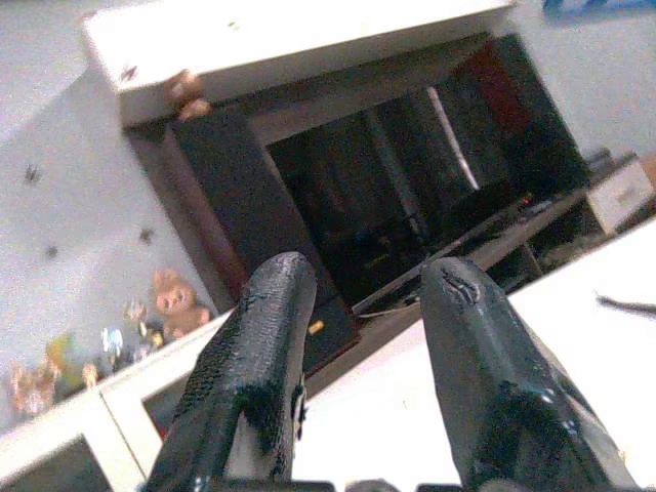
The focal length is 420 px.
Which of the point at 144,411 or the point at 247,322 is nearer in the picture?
the point at 247,322

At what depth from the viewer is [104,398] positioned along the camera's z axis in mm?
961

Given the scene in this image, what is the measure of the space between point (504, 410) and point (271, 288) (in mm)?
43

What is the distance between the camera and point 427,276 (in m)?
0.09

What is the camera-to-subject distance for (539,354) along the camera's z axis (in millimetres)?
64

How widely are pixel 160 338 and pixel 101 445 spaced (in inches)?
14.89

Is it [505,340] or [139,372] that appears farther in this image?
[139,372]

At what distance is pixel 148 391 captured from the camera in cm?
100.2

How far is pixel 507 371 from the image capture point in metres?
0.06

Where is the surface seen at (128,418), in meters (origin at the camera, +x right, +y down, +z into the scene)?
(-0.453, 0.389, 0.942)

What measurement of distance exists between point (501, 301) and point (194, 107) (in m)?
1.34

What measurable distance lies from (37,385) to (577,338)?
4.280 ft

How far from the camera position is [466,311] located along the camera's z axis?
73 millimetres

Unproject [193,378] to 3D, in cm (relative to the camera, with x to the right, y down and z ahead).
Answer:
(-2.1, 2.0, 6.4)

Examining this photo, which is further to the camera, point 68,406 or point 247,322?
point 68,406

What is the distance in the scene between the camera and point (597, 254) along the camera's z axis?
633 mm

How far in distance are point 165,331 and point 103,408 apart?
0.36m

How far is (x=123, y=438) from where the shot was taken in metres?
0.91

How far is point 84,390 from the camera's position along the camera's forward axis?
1.16m

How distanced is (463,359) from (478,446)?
0.52 inches

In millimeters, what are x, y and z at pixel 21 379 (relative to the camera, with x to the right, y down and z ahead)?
(-841, 364, 1144)
